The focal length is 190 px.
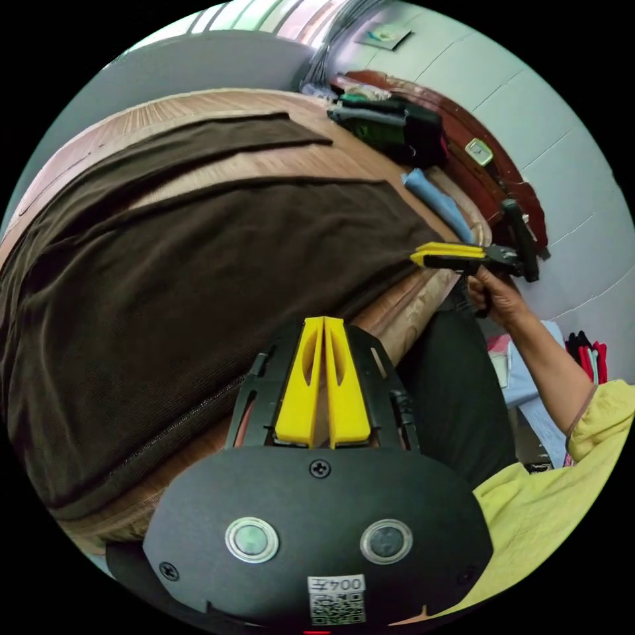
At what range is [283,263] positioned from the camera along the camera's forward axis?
0.143 metres

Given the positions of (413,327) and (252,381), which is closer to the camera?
(252,381)

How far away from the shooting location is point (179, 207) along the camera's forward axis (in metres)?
0.119

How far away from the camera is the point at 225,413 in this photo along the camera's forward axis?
9.1 cm

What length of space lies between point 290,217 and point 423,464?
0.201 meters

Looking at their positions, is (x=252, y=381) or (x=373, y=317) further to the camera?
(x=373, y=317)

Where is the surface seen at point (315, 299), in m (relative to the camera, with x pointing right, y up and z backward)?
(-0.004, 0.018, -0.141)

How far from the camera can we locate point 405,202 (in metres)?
0.318

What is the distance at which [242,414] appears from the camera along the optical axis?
6.6 cm

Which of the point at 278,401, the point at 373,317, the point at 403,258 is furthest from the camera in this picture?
the point at 403,258

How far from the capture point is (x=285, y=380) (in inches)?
3.13

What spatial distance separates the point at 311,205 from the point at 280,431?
0.699ft

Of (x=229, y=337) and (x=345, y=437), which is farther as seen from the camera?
(x=229, y=337)

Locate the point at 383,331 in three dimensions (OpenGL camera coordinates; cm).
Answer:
(5.9, -0.7, -16.4)

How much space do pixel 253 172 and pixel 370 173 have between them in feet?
0.916

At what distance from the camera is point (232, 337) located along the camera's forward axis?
0.107m

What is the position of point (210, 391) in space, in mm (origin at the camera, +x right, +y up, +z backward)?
(-61, -38, -90)

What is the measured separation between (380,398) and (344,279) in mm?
112

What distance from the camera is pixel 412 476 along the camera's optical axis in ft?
0.135

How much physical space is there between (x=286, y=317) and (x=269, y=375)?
56 mm

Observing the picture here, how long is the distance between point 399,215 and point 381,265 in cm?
16.7

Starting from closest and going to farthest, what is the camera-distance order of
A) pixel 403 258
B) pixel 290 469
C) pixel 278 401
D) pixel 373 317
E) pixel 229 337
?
pixel 290 469, pixel 278 401, pixel 229 337, pixel 373 317, pixel 403 258

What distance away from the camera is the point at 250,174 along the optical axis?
0.555 ft
